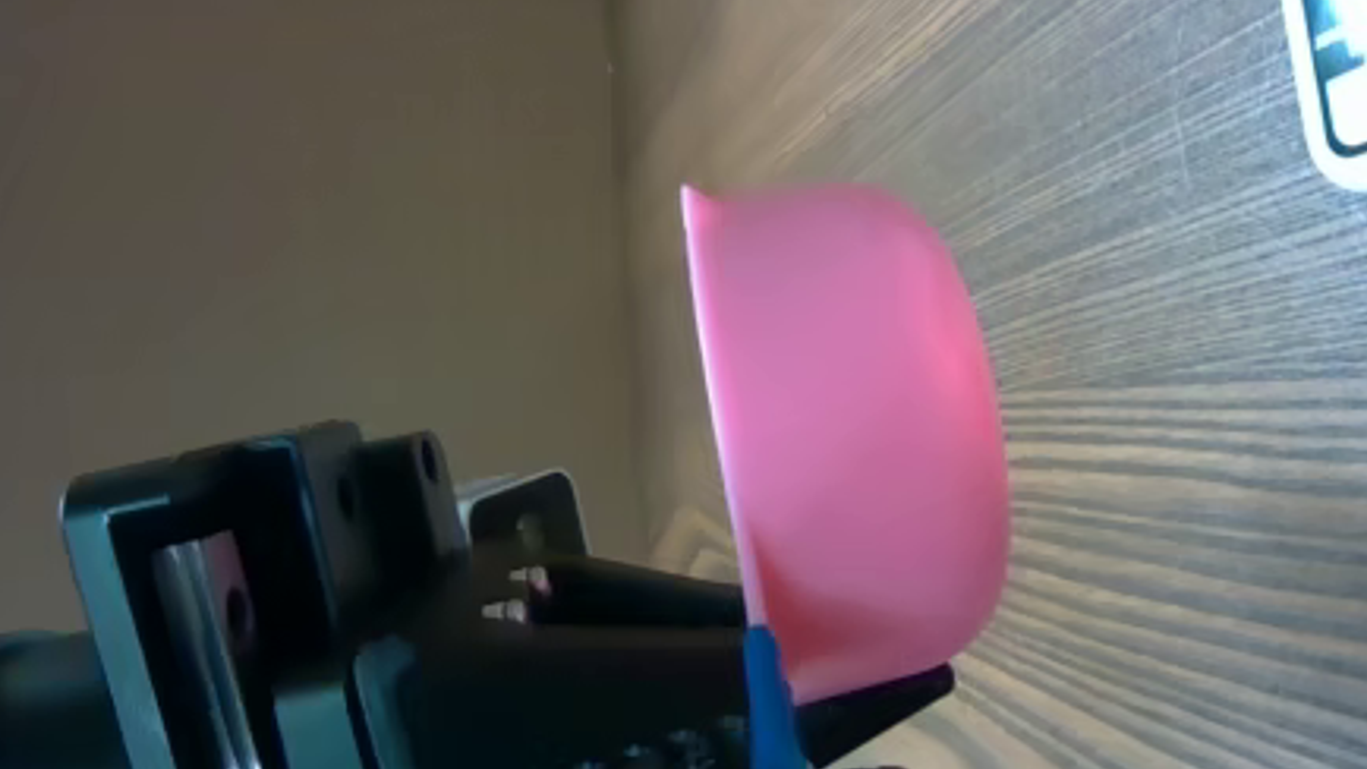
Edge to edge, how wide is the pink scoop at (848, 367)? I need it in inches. 1.4 in
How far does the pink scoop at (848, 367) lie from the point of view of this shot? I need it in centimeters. 12.5 cm
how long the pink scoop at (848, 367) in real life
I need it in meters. 0.066 m
